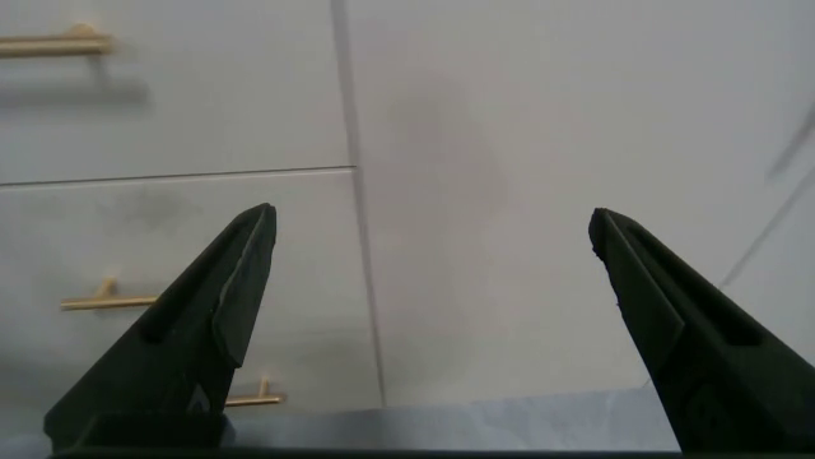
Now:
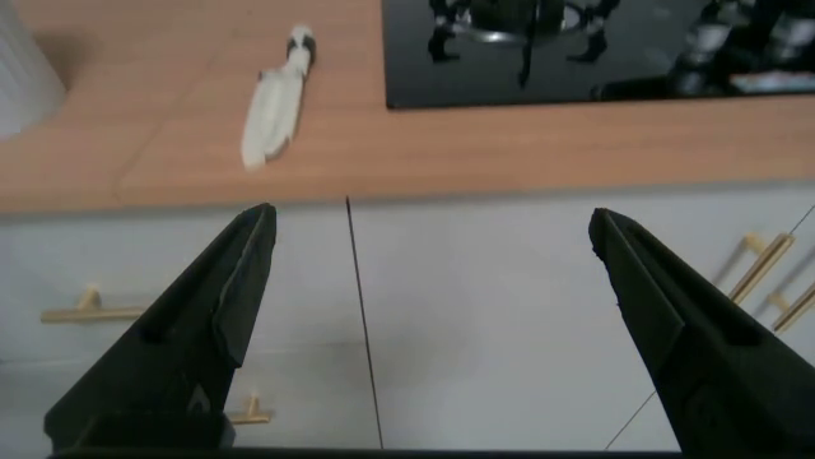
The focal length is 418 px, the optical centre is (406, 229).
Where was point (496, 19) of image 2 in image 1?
out of view
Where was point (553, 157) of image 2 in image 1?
out of view
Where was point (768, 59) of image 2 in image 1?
out of view
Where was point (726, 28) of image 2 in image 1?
out of view
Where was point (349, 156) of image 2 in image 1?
out of view
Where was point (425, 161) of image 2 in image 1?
out of view
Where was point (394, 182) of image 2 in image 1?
out of view
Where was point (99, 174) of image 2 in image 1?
out of view
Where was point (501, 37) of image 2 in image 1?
out of view
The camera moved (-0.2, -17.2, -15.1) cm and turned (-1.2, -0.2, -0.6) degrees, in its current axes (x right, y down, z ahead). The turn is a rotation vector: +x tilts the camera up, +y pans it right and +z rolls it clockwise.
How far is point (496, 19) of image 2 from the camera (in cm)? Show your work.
Same point in image 1: out of view, so can't triangulate
Depth by eye ≈ 46.8 cm
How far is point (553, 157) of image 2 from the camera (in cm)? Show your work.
Same point in image 1: out of view, so can't triangulate
Depth by eye ≈ 28.4 cm
